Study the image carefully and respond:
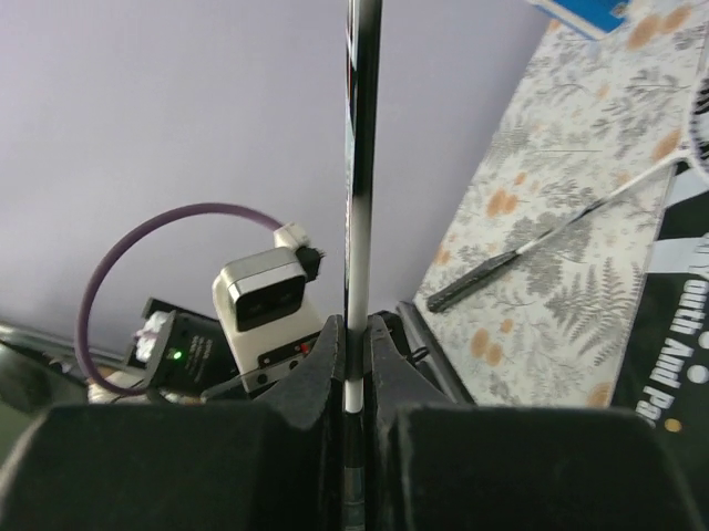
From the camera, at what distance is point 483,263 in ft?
1.939

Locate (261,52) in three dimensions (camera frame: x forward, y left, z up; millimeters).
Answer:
(696, 157, 352)

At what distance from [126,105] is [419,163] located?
0.501 metres

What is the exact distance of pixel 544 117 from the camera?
606mm

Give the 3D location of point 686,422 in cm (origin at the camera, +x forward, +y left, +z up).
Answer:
(28.6, -21.9, -10.1)

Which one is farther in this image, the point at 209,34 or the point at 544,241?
the point at 209,34

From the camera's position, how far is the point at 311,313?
0.881ft

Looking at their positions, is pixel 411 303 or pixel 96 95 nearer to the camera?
pixel 96 95

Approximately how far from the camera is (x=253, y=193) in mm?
771

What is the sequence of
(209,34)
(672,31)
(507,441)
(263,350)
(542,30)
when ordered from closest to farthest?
(507,441) < (263,350) < (672,31) < (209,34) < (542,30)

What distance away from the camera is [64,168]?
716mm

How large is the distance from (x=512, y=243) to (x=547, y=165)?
4.36 inches

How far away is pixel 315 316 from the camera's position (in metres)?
0.270

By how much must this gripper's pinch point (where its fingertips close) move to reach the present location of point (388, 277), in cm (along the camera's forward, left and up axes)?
(71.3, -6.0, 0.6)

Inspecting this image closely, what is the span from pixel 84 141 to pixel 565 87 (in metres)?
0.743

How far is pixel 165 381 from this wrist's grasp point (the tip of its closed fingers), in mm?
190

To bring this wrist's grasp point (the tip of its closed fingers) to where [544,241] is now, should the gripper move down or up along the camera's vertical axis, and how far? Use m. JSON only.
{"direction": "up", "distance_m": 0.053}

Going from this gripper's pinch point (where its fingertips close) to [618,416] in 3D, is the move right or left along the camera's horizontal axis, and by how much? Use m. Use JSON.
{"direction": "right", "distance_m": 0.022}

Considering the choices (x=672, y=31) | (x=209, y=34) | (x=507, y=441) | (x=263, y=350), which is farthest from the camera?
(x=209, y=34)

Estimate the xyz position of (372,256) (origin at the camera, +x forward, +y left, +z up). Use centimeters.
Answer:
(84.3, -2.7, 2.8)

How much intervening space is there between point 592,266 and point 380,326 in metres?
0.378

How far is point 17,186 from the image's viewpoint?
0.716 m

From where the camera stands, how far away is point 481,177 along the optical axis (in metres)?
0.732

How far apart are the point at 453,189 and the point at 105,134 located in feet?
2.000

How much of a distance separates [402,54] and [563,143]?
0.328 metres

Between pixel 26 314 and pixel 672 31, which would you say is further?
pixel 26 314

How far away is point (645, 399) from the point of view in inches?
12.41
